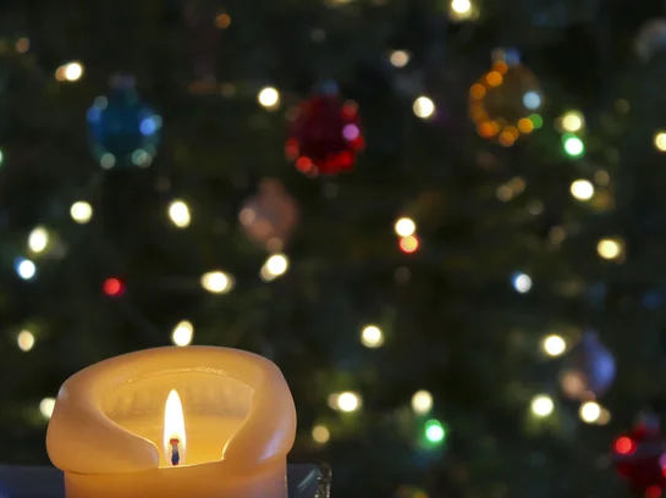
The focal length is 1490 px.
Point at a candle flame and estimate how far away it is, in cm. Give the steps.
Position in the image: (175, 430)
Endpoints: (172, 391), (175, 464)
Size in pixels = sqrt((175 - 172)**2 + (464 - 391)**2) = 73 px
Physical size ~ 3.0 cm
Depth = focal length * physical size / size in pixels = 1490 * 3.0 / 73 = 61.2 cm
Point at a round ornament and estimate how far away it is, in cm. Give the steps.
Position in the image: (122, 127)
Endpoints: (116, 76), (128, 166)
Size in pixels = sqrt((128 - 116)**2 + (166 - 76)**2) = 91 px
Physical size ~ 6.5 cm
Depth = focal length * physical size / size in pixels = 1490 * 6.5 / 91 = 106.4 cm
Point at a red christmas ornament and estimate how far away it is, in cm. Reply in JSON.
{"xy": [642, 459], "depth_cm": 103.6}
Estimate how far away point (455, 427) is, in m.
1.18
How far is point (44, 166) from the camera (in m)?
1.26
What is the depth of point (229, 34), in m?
1.17
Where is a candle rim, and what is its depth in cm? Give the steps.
Position in the image: (135, 452)
Endpoints: (49, 425), (291, 398)
Size in pixels = sqrt((291 - 49)**2 + (425 - 398)**2) = 244 px
Physical size ~ 9.2 cm
Depth = focal length * physical size / size in pixels = 1490 * 9.2 / 244 = 56.2 cm
